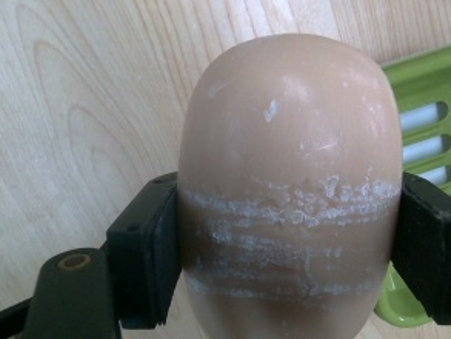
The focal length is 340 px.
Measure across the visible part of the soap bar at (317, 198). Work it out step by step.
True size ≈ 5.5 cm
Edges: (177, 198), (397, 198)
Size in the image = 397 - 177 = 220 px
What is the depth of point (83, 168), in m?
0.163
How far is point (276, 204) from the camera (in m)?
0.074
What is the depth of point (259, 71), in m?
0.072
